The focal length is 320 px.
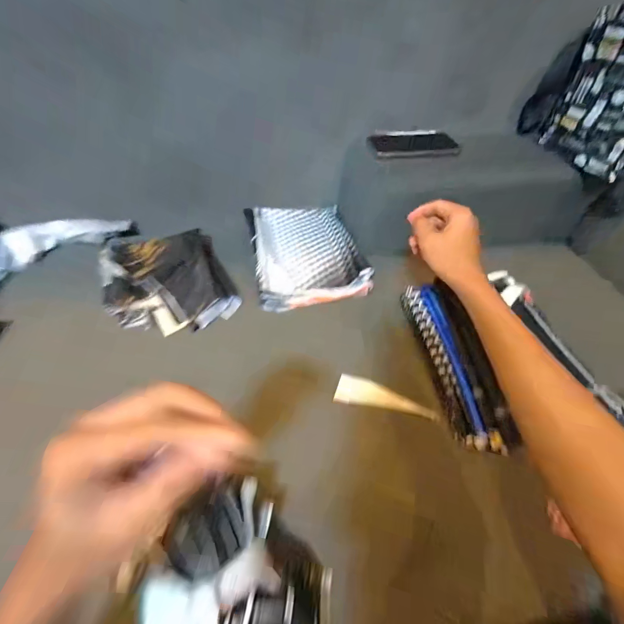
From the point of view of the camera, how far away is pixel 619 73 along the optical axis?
0.52 meters

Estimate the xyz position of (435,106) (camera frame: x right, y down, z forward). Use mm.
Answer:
(269, -447, 697)

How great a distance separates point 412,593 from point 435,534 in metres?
0.06

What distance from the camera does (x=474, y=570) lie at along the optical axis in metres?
0.35

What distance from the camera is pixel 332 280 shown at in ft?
1.96

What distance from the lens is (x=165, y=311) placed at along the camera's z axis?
0.56 meters

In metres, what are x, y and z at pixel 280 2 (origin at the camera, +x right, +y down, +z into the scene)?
(-0.055, -0.541, 0.561)

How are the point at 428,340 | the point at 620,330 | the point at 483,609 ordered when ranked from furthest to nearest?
the point at 620,330, the point at 428,340, the point at 483,609

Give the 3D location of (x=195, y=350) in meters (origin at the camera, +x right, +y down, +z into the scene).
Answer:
(-0.231, 0.076, 0.638)

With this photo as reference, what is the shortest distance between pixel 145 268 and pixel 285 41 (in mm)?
496

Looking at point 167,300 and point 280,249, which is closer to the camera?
point 167,300

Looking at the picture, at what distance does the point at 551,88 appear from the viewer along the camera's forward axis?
2.084 ft

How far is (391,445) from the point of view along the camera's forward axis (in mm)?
427

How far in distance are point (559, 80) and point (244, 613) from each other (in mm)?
947

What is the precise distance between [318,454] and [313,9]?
2.478ft

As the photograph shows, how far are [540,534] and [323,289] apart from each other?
1.431ft

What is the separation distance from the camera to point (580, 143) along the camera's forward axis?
0.60 m

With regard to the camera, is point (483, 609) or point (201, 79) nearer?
point (483, 609)

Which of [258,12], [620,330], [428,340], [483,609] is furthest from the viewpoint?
[620,330]

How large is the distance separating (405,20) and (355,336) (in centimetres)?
63.2

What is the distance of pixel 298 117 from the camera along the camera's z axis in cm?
68.2

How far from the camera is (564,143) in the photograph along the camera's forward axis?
62.1 cm

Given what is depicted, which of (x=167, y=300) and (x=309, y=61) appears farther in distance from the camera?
(x=309, y=61)
